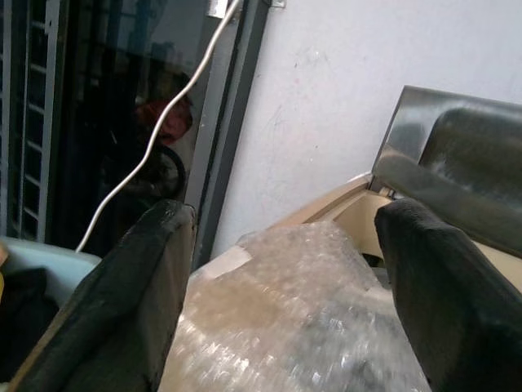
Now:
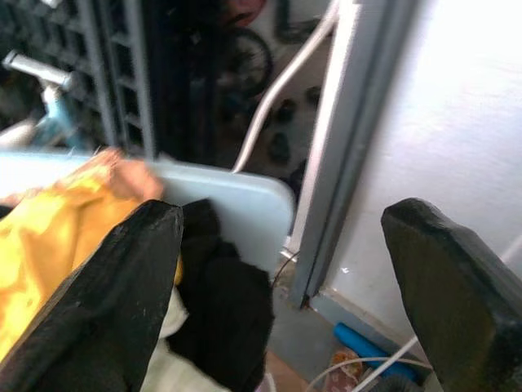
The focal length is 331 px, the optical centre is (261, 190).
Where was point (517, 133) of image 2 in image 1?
hidden
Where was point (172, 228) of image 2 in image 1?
on the gripper
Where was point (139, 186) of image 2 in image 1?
out of view
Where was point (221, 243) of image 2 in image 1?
[42, 297]
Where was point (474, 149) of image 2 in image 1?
hidden
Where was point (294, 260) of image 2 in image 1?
hidden
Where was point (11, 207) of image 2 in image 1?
out of view
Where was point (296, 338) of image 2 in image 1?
out of view
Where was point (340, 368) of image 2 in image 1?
out of view
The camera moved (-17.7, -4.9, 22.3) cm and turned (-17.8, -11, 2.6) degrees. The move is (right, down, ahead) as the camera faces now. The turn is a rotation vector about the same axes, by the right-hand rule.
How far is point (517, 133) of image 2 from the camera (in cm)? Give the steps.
In image 1: hidden, so can't triangulate
Estimated depth: about 49.9 cm
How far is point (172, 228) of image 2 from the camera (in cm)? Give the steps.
In image 1: it moves with the camera, so can't triangulate
Estimated depth: about 9.2 cm
